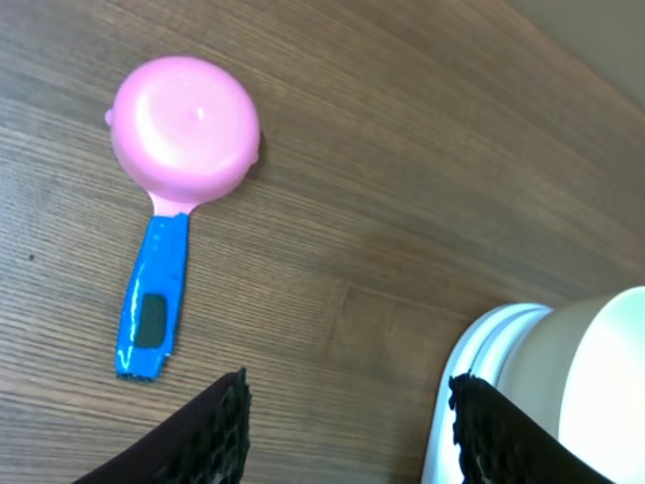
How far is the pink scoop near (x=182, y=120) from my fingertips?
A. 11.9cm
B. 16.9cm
B.
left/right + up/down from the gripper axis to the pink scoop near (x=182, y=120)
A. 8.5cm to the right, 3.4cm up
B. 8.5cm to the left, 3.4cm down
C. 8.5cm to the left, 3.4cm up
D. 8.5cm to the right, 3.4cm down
C.
